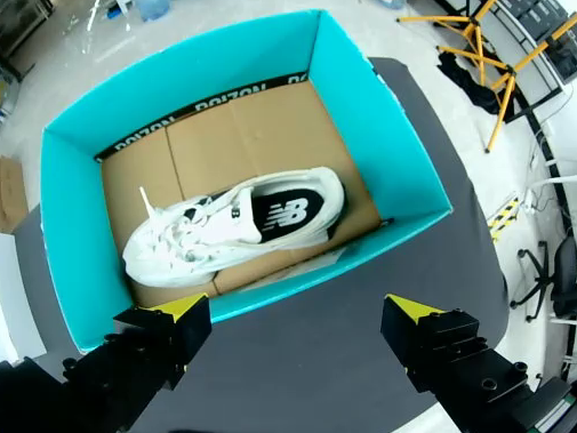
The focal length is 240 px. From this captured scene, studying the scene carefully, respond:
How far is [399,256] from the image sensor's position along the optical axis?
34.2 centimetres

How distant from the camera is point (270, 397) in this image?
0.30 meters

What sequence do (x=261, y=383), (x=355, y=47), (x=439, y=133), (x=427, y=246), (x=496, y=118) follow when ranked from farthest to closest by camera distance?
(x=496, y=118) → (x=439, y=133) → (x=427, y=246) → (x=261, y=383) → (x=355, y=47)

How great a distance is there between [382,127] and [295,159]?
140 mm

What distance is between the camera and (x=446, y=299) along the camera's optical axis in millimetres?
338

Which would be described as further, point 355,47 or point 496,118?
point 496,118

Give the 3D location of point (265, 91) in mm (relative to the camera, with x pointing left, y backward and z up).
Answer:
(39, -358, 203)

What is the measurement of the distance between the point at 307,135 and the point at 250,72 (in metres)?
0.13

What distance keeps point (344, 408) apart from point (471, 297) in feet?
1.00

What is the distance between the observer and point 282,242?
0.768 ft

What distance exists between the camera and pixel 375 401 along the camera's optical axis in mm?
306

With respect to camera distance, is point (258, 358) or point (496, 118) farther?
point (496, 118)

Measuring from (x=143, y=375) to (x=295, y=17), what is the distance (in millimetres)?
342

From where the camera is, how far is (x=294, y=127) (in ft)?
1.16

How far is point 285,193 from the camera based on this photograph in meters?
0.29

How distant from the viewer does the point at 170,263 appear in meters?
0.24

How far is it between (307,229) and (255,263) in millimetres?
117

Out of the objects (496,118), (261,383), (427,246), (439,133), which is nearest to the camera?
(261,383)

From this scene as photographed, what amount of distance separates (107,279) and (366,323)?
1.237ft

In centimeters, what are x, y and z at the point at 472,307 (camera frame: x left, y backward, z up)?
(-34.9, -33.9, -17.7)

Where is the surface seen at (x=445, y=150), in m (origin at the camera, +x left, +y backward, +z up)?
(-0.293, -0.375, 0.125)

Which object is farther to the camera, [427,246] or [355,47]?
[427,246]

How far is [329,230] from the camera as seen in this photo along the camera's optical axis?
33.1 cm
